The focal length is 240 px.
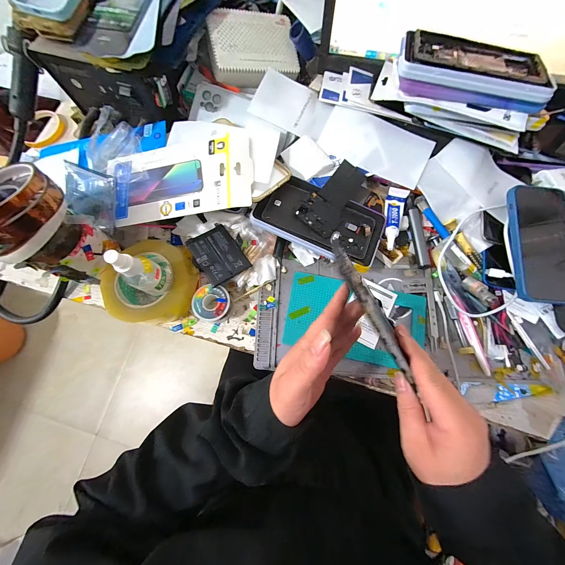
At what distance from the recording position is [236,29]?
382mm

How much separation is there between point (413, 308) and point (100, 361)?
4.055 feet

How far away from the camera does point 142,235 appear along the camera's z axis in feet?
1.355

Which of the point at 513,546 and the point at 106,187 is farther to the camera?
the point at 106,187

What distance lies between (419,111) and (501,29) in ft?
0.492

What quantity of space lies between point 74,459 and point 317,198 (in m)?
1.383

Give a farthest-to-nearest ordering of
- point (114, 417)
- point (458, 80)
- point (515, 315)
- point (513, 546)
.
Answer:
point (114, 417)
point (515, 315)
point (458, 80)
point (513, 546)

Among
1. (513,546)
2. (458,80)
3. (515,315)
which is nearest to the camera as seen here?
(513,546)

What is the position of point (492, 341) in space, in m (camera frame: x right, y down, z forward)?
(0.292, 0.082, 0.340)

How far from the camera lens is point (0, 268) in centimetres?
41.3

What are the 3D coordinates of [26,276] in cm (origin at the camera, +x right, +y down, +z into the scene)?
(-42.6, -1.0, 40.7)

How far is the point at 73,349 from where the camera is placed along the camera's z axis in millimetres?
1045

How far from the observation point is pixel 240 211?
1.243ft

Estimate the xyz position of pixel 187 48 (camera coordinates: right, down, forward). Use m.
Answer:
(-0.136, -0.334, 0.349)

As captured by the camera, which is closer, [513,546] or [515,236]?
[513,546]

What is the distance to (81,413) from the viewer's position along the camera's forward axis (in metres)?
1.010

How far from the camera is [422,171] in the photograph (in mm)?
372

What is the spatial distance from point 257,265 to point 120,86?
0.344 metres

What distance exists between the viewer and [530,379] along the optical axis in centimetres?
32.9

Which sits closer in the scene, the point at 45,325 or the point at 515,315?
the point at 515,315

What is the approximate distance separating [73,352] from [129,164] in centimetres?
105.3

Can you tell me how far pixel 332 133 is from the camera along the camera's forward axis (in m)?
0.387

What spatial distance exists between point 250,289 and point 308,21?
42.6 centimetres
